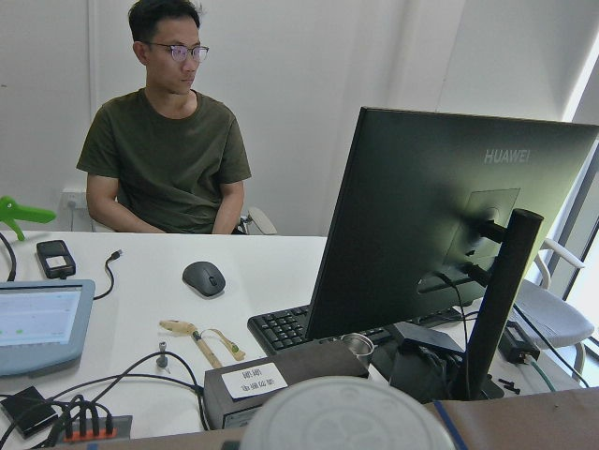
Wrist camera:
<question>Quick one: depth of the point at [293, 268]?</question>
<answer>3.4 ft</answer>
<question>Quick one: depth of the point at [423, 27]?</question>
<answer>6.0 ft</answer>
<question>Quick one: depth of the point at [80, 193]?</question>
<answer>7.1 ft</answer>
<question>Quick one: depth of the point at [412, 437]?</question>
<answer>0.5 ft</answer>
<question>Quick one: depth of the point at [171, 299]?</question>
<answer>2.8 ft</answer>
<question>Quick one: depth of the point at [36, 128]?</question>
<answer>6.6 ft</answer>
